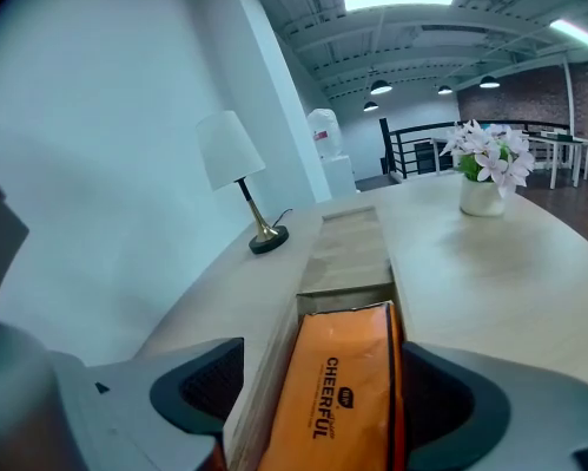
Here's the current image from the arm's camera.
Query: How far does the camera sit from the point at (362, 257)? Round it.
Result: 20 centimetres
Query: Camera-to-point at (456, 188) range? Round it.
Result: 42 centimetres
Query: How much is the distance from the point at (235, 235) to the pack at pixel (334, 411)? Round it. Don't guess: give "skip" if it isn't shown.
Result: 76 centimetres
